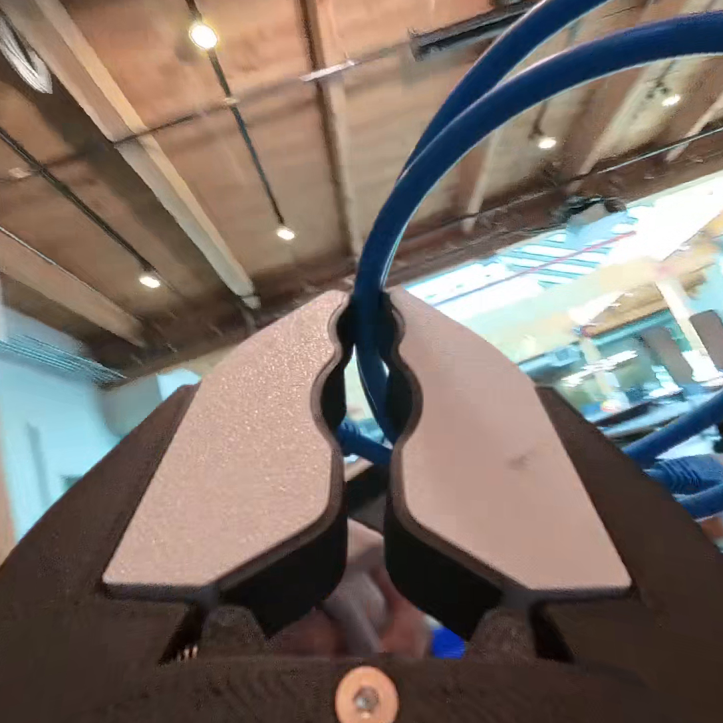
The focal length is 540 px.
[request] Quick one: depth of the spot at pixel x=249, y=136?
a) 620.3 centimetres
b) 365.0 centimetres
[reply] b)
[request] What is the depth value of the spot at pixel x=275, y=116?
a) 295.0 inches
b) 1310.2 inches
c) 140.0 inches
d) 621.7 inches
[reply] c)
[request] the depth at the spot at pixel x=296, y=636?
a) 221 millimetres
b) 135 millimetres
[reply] a)
